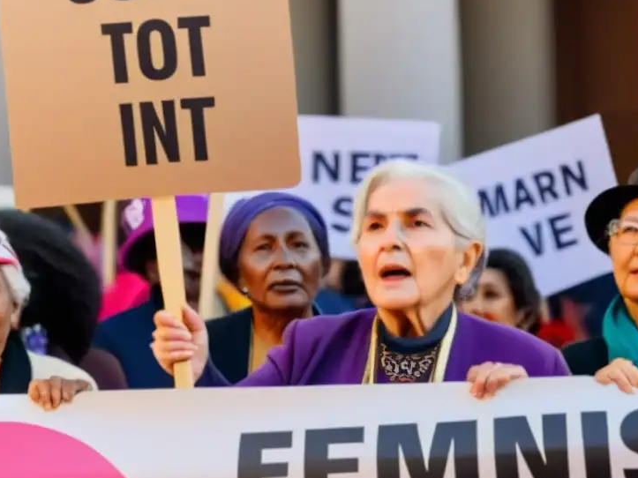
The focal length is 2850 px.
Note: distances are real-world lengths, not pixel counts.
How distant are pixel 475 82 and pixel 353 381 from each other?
893cm

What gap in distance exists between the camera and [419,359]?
6.78 metres

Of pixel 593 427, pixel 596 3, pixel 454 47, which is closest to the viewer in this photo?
pixel 593 427

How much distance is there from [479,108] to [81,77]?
29.9 feet

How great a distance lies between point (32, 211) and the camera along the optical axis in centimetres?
1178

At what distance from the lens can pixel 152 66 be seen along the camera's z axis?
21.8 feet

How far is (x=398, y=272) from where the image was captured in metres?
6.69

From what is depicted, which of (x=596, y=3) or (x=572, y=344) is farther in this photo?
(x=596, y=3)

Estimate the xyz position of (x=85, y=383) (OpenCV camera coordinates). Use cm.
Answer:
(-56, 35, 685)

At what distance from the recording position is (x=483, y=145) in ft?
50.9

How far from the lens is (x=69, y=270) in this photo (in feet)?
30.0

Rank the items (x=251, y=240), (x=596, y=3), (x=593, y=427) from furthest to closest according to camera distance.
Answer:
(x=596, y=3), (x=251, y=240), (x=593, y=427)

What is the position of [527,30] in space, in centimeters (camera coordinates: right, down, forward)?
(116, -116, 1579)

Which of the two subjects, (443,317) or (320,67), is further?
(320,67)

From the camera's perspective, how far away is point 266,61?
665 cm

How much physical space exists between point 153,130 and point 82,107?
18 cm

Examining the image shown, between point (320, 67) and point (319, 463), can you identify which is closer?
point (319, 463)

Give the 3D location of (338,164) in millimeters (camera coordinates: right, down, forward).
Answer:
(75, -288, 10992)

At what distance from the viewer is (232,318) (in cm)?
924

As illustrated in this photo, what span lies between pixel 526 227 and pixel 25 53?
172 inches

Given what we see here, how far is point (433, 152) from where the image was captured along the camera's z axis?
1092cm

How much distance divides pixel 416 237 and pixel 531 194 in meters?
4.17

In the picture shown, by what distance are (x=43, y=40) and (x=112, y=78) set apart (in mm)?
187
